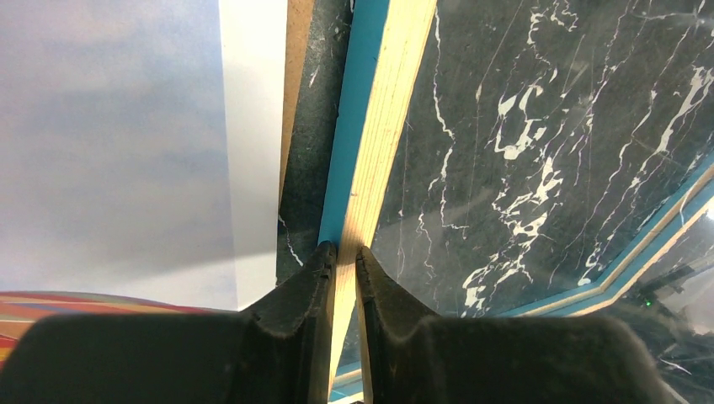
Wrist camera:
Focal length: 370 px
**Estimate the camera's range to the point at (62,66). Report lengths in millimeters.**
The camera sees the point at (62,66) at a depth of 85 mm.

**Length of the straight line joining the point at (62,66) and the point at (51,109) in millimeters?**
The point at (62,66) and the point at (51,109) sit about 12 mm from each other.

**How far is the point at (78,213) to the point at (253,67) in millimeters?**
The real-world distance between the point at (78,213) and the point at (253,67) is approximately 69 mm.

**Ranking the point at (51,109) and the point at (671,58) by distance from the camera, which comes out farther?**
For the point at (51,109) versus the point at (671,58), the deeper object is the point at (671,58).

